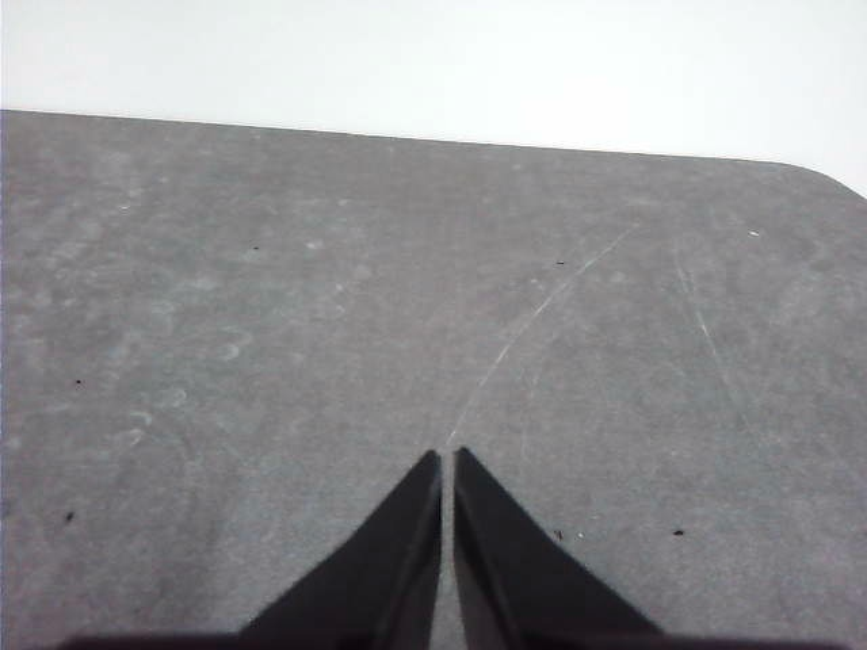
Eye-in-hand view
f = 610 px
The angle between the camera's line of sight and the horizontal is 34°.
